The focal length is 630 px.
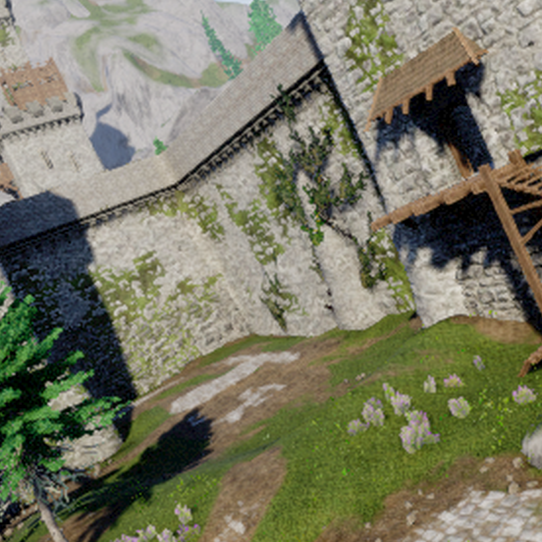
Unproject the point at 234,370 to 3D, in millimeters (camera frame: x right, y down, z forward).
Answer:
(-2078, 6045, 39506)

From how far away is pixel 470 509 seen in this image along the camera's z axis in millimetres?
14307

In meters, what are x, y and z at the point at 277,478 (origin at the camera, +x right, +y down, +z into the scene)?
(0.29, 6.27, 19.45)

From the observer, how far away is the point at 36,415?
19.9m

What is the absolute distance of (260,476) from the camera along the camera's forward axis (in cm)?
2009

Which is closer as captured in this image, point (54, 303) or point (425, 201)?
point (425, 201)

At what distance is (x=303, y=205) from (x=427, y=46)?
1567cm

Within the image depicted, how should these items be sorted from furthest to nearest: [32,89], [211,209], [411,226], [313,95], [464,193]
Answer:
[32,89] > [211,209] > [313,95] > [411,226] > [464,193]

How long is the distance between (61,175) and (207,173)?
41.9 metres

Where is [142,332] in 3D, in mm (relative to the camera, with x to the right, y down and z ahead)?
(-9047, 4338, 46486)

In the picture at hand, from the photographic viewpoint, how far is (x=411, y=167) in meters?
25.0

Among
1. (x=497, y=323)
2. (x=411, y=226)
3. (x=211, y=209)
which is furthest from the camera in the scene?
(x=211, y=209)

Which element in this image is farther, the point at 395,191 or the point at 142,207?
the point at 142,207

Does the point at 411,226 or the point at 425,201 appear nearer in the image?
the point at 425,201

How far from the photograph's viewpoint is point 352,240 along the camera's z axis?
3508cm

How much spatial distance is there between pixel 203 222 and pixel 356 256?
17550 millimetres

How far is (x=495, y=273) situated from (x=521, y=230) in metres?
2.61

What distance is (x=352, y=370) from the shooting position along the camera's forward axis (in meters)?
30.2

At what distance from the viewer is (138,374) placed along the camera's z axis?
45494 millimetres

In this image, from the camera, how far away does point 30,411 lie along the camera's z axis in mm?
19965

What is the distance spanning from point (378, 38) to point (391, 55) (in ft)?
3.02

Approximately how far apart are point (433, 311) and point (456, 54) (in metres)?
10.8

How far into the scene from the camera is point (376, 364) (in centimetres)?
2919
